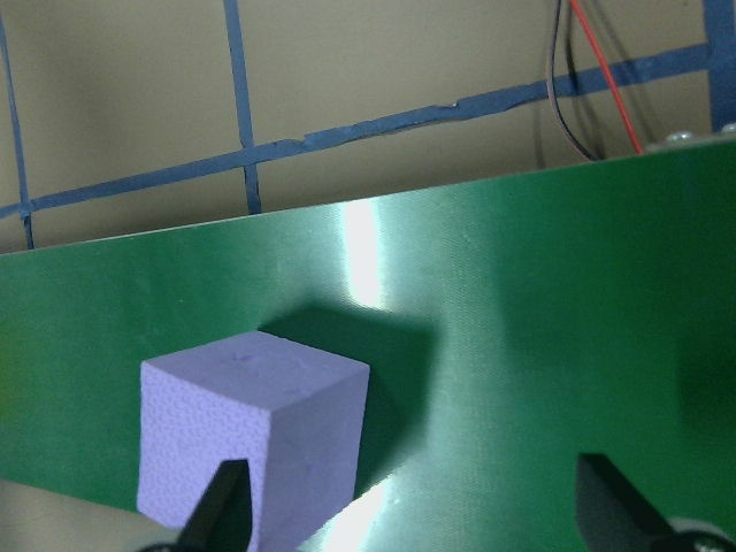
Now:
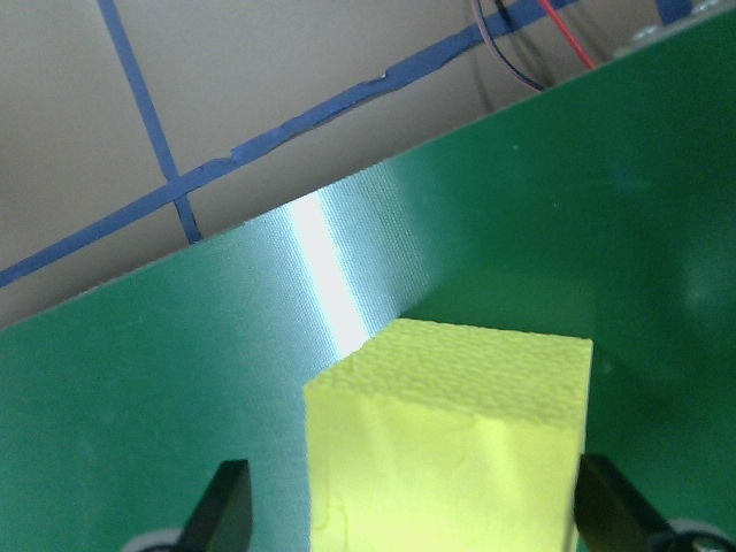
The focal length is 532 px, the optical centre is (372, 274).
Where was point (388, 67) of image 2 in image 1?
[460, 98]
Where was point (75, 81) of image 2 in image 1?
[182, 39]
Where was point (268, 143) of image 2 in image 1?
[338, 137]
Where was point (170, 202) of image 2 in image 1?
[240, 167]
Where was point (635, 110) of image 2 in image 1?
[652, 204]
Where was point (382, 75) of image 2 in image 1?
[453, 104]
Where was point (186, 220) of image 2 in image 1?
[251, 187]
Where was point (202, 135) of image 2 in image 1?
[283, 115]
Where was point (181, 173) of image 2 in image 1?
[256, 143]
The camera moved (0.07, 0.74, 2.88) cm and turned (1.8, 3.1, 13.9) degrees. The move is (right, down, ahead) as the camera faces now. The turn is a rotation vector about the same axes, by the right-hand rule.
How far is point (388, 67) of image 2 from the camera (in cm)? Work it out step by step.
Same point in image 1: (460, 98)
Lens distortion: small
Corrected for the turn = (460, 98) rotated by (-1.8, -3.1, -13.9) degrees = (388, 105)
Shift in y = 105 - 67 = 38 px
Pixels from centre = 105 - 274 = -169 px
Depth = (focal length · move down - pixels from centre · move ahead) / shift = (532 · 0.74 - (-169) · 2.88) / 38 = (393.68 - (-486.72)) / 38 = 880.4 / 38 = 23.2 cm
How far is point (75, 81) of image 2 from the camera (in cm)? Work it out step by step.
Same point in image 1: (182, 39)
Lens distortion: small
Corrected for the turn = (182, 39) rotated by (-1.8, -3.1, -13.9) degrees = (102, 110)
Shift in y = 110 - 81 = 29 px
Pixels from centre = 110 - 274 = -164 px
Depth = (focal length · move down - pixels from centre · move ahead) / shift = (532 · 0.74 - (-164) · 2.88) / 29 = (393.68 - (-472.32)) / 29 = 866 / 29 = 29.9 cm
